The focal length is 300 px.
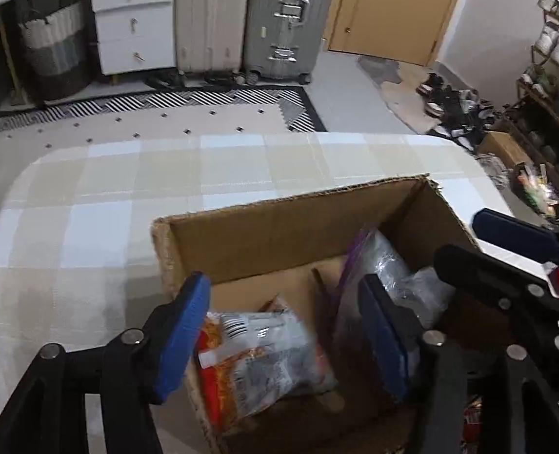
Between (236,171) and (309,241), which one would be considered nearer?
(309,241)

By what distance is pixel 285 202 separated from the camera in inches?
8.55

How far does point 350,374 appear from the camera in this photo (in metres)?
0.248

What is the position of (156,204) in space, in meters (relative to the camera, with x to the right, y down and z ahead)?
(-0.147, -0.025, 0.338)

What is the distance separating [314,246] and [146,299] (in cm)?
17.4

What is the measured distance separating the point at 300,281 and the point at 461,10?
3177 mm

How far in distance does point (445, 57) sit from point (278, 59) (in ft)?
6.813

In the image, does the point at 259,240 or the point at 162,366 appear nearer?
the point at 162,366

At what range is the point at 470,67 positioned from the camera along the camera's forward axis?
2069mm

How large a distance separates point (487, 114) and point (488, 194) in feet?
6.069

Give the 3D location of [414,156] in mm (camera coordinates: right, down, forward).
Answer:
(221, -112, 443)

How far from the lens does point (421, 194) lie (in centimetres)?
24.6

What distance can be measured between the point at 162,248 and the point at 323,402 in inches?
7.42

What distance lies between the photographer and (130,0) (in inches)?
39.30

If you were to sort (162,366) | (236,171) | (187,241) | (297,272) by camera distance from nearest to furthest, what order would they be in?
(162,366) < (187,241) < (297,272) < (236,171)

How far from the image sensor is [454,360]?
66 millimetres

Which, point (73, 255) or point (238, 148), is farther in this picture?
point (238, 148)

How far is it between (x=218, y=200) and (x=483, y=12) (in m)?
2.981

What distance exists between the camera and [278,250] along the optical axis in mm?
267

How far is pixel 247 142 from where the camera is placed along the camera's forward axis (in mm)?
414

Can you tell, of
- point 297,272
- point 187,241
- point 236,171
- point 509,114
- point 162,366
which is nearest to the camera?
point 162,366

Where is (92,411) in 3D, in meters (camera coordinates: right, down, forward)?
(-0.171, 0.174, 0.196)

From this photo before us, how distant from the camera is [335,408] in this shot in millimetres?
230
